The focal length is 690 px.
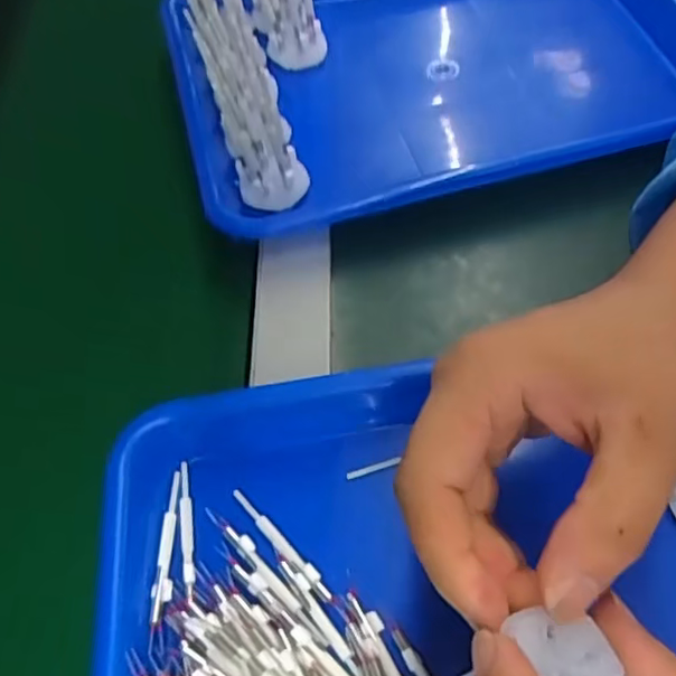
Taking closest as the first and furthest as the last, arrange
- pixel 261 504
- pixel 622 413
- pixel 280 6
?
1. pixel 622 413
2. pixel 261 504
3. pixel 280 6

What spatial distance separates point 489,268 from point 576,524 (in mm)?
218

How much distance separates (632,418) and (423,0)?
435mm

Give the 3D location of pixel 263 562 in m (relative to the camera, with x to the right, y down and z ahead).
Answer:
(-0.029, 0.095, 0.289)

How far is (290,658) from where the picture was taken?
25.7 centimetres

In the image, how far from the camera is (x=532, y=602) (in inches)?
7.55

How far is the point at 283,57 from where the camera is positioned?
0.475 metres

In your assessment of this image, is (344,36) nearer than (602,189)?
No

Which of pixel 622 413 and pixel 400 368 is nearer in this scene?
pixel 622 413

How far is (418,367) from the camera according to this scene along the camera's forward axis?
1.006 feet

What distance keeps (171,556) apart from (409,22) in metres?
0.415

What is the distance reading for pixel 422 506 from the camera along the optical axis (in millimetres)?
192

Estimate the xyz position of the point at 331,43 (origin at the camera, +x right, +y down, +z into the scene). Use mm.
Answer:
(1, -200, 490)

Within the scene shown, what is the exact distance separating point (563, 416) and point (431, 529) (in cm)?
5.3

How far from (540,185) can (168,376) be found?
3.251 ft

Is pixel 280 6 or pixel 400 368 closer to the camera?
pixel 400 368

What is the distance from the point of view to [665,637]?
25.4cm

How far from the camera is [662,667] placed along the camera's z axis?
176 mm

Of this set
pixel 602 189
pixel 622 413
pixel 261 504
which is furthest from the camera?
pixel 602 189

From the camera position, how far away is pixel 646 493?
175mm

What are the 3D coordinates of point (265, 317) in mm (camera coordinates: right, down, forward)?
(-34, -9, 369)

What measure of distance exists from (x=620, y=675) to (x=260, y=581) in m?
0.153

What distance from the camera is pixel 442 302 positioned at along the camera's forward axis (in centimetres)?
36.2
